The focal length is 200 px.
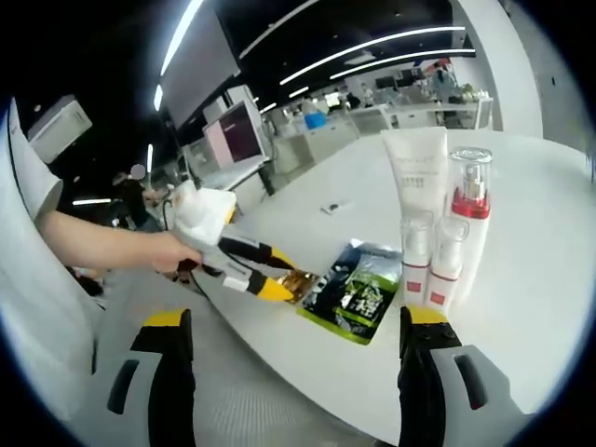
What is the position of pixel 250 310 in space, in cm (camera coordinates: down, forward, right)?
(13.8, 29.0, -7.0)

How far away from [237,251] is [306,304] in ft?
0.424

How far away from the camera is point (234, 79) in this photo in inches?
17.92

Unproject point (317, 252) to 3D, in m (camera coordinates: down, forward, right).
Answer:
(0.051, 0.354, 0.040)

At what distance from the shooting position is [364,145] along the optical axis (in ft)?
2.963

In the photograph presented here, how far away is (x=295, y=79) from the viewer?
12.117 feet

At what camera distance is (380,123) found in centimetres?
165.3

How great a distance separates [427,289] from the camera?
0.474 ft

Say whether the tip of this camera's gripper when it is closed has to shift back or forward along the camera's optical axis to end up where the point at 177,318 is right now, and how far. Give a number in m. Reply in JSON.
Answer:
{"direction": "back", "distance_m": 0.048}

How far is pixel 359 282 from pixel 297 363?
0.135 meters

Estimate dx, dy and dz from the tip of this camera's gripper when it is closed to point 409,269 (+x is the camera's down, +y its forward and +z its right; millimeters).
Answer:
(-15, 26, 92)

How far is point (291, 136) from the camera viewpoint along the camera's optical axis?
318.4 centimetres

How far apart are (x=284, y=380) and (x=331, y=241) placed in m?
0.253

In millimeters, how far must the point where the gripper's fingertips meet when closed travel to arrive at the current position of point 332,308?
128

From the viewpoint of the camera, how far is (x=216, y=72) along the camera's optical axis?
1.498 feet

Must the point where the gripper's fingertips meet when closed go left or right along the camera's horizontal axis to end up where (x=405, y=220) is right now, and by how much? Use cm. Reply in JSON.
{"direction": "right", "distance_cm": 8.1}

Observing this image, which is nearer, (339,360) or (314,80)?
(339,360)

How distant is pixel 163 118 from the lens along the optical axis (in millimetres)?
1247

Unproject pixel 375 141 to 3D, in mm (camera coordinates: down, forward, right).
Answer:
(-443, 919, 428)

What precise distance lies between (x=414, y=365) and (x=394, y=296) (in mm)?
176

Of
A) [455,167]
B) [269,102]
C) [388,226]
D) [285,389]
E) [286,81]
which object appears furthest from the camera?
[269,102]

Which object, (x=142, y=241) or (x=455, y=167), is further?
(x=142, y=241)

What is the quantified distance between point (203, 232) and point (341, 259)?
0.692 feet

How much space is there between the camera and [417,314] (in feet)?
0.274

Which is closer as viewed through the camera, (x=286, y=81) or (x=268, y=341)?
(x=268, y=341)

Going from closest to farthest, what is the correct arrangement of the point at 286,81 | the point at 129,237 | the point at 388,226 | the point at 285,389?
the point at 285,389 → the point at 129,237 → the point at 388,226 → the point at 286,81

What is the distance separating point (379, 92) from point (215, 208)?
484.7cm
